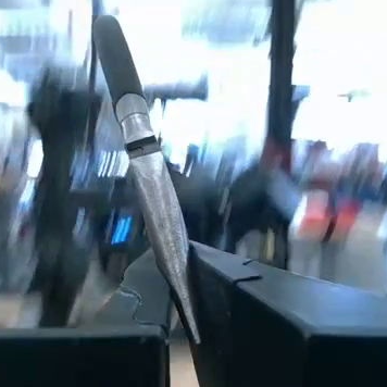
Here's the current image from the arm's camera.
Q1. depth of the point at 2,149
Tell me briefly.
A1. 2.015m from the camera.

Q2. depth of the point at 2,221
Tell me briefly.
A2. 1.958m from the camera.

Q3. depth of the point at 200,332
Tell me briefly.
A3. 0.082m from the camera.

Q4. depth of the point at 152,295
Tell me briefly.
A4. 0.069m from the camera.

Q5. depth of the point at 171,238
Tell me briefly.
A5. 0.092m from the camera.

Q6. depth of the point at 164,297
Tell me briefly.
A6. 0.069m from the camera.

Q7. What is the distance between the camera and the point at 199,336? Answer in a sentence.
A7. It's 0.082m away.

